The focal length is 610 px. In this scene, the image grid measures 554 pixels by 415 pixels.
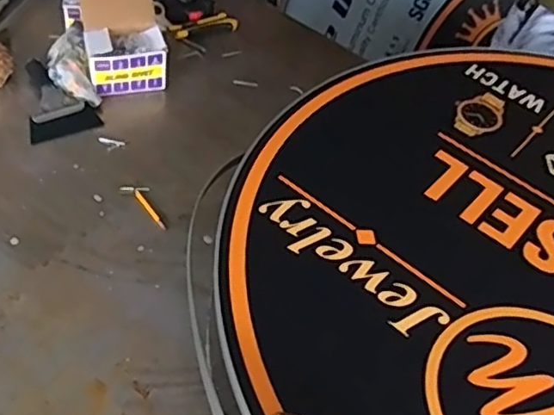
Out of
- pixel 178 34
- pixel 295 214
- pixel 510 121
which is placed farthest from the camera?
pixel 178 34

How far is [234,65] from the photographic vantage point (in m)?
1.188

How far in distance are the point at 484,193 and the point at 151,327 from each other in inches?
18.36

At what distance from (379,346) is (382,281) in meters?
0.172

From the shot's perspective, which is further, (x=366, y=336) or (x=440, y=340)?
(x=366, y=336)

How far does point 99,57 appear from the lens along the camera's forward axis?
39.98 inches

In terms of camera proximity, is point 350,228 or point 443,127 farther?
point 443,127

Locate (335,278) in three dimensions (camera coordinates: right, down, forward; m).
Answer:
(0.080, 0.105, 0.892)

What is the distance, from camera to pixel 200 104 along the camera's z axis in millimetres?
1110

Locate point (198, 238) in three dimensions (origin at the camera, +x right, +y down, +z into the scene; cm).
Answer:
(-11.8, 4.6, 88.7)

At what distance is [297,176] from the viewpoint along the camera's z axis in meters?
0.806

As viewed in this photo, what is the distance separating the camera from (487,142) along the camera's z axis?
89.9 centimetres

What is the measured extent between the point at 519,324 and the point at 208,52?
0.762 m

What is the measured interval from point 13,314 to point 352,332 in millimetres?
464

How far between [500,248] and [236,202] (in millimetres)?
324

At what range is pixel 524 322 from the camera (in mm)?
693

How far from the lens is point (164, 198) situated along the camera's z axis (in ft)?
3.082

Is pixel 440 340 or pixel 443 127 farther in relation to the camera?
pixel 443 127

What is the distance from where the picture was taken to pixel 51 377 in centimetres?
71.5

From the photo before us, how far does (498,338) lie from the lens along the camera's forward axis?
681mm

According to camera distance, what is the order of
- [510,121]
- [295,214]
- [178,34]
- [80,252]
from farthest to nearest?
1. [178,34]
2. [510,121]
3. [80,252]
4. [295,214]

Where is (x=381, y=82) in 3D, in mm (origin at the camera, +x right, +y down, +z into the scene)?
(147, -180, 947)

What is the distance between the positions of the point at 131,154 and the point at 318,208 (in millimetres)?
380
